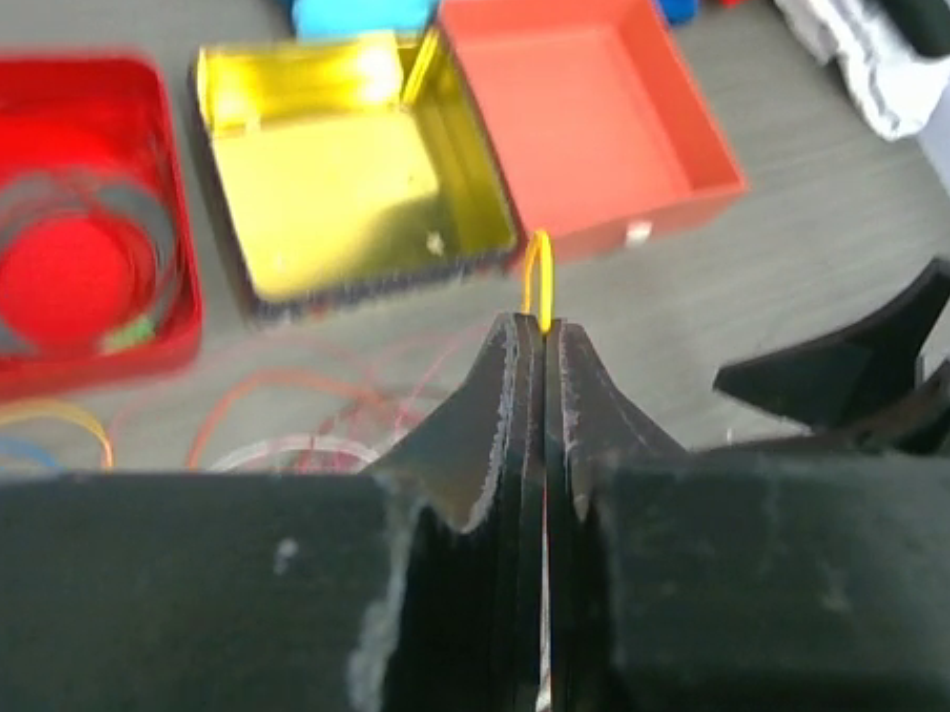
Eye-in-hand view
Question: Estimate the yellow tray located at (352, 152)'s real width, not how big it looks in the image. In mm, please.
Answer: About 172 millimetres.

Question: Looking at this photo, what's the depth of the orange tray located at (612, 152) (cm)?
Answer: About 65.6 centimetres.

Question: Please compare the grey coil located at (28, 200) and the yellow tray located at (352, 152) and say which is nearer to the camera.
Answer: The grey coil.

